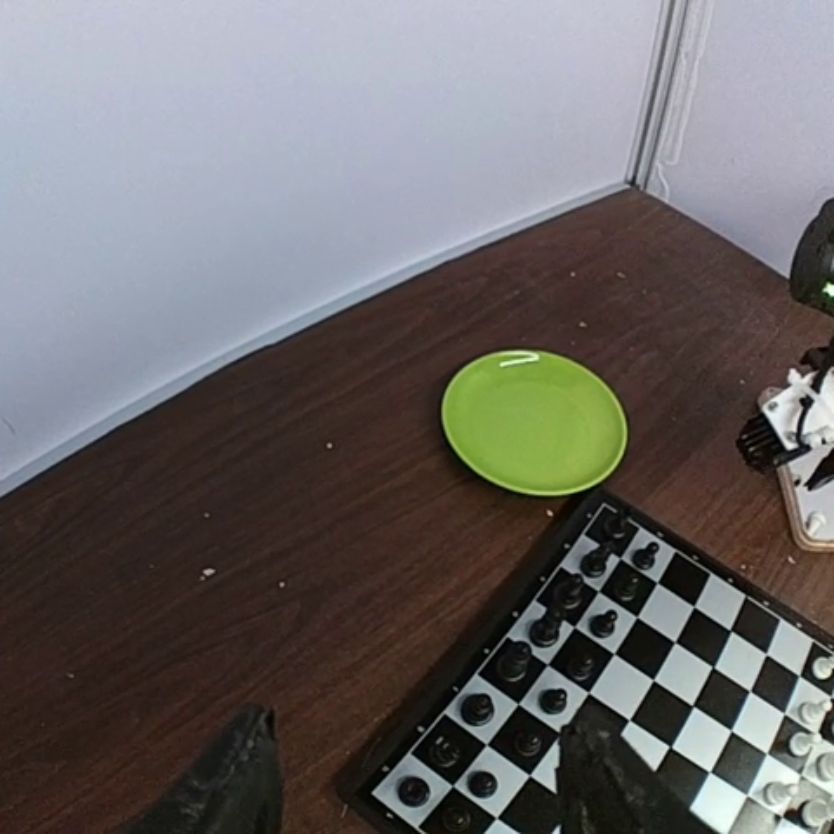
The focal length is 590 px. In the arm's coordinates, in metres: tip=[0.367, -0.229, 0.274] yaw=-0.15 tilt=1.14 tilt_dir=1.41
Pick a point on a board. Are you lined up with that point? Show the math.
Board: pixel (701, 673)
Spot straight below the gripper: (415, 819)
Error right in the image ≈ 0.185 m
Error up in the image ≈ 0.079 m
Image right, in the arm's axes = (cos(yaw), sin(yaw)) = (cos(-0.15), sin(-0.15)) = (0.989, -0.149)
Image up, in the arm's axes = (-sin(yaw), cos(yaw)) = (0.149, 0.989)
Move = error right × image right + error up × image up = 0.185 × (0.989, -0.149) + 0.079 × (0.149, 0.989) = (0.195, 0.051) m
New position = tip + move = (0.367, -0.229) + (0.195, 0.051) = (0.562, -0.178) m
Distance to move = √(0.195² + 0.051²) = 0.202 m
Lined up (within 0.02 m)? 0.202 ≥ 0.02, so no
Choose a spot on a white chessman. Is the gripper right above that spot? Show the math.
White chessman: pixel (833, 765)
Spot straight below the gripper: (415, 819)
Error right in the image ≈ 0.273 m
Error up in the image ≈ -0.003 m
Image right, in the arm's axes = (cos(yaw), sin(yaw)) = (cos(-0.15), sin(-0.15)) = (0.989, -0.149)
Image up, in the arm's axes = (-sin(yaw), cos(yaw)) = (0.149, 0.989)
Move = error right × image right + error up × image up = 0.273 × (0.989, -0.149) + (-0.003) × (0.149, 0.989) = (0.270, -0.044) m
New position = tip + move = (0.367, -0.229) + (0.270, -0.044) = (0.637, -0.273) m
Distance to move = √(0.270² + (-0.044)²) = 0.274 m
Lined up (within 0.02 m)? 0.274 ≥ 0.02, so no
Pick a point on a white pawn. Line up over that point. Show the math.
White pawn: pixel (824, 668)
Spot straight below the gripper: (415, 819)
Error right in the image ≈ 0.284 m
Error up in the image ≈ 0.066 m
Image right, in the arm's axes = (cos(yaw), sin(yaw)) = (cos(-0.15), sin(-0.15)) = (0.989, -0.149)
Image up, in the arm's axes = (-sin(yaw), cos(yaw)) = (0.149, 0.989)
Move = error right × image right + error up × image up = 0.284 × (0.989, -0.149) + 0.066 × (0.149, 0.989) = (0.291, 0.023) m
New position = tip + move = (0.367, -0.229) + (0.291, 0.023) = (0.658, -0.206) m
Distance to move = √(0.291² + 0.023²) = 0.292 m
Lined up to begin with (within 0.02 m)? 0.292 ≥ 0.02, so no
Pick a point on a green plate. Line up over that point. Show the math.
Green plate: pixel (530, 417)
Spot straight below the gripper: (415, 819)
Error right in the image ≈ 0.094 m
Error up in the image ≈ 0.301 m
Image right, in the arm's axes = (cos(yaw), sin(yaw)) = (cos(-0.15), sin(-0.15)) = (0.989, -0.149)
Image up, in the arm's axes = (-sin(yaw), cos(yaw)) = (0.149, 0.989)
Move = error right × image right + error up × image up = 0.094 × (0.989, -0.149) + 0.301 × (0.149, 0.989) = (0.138, 0.284) m
New position = tip + move = (0.367, -0.229) + (0.138, 0.284) = (0.505, 0.055) m
Distance to move = √(0.138² + 0.284²) = 0.316 m
Lined up to begin with (within 0.02 m)? 0.316 ≥ 0.02, so no
